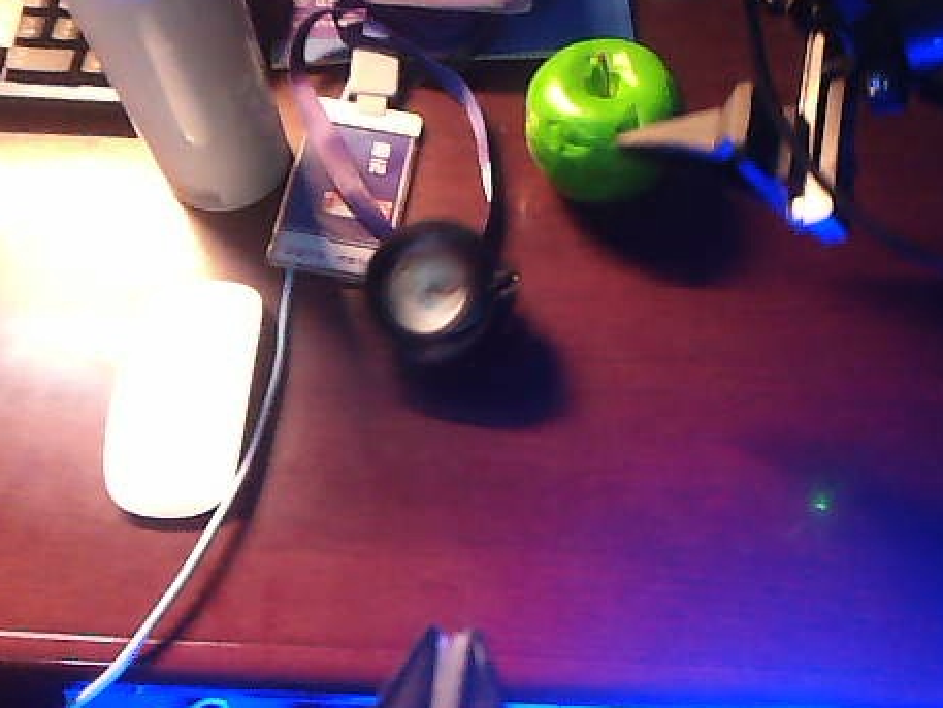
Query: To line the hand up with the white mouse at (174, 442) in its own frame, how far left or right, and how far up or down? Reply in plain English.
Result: Move 15.5cm left and 18.8cm down.
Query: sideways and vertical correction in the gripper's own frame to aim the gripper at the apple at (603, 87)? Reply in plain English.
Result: It's 3.5cm right and 6.3cm down in the gripper's frame.
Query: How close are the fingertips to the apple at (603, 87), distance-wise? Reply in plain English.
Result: 38.2cm from the fingertips.
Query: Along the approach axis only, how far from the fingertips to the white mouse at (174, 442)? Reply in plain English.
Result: I'd say 25.9cm.
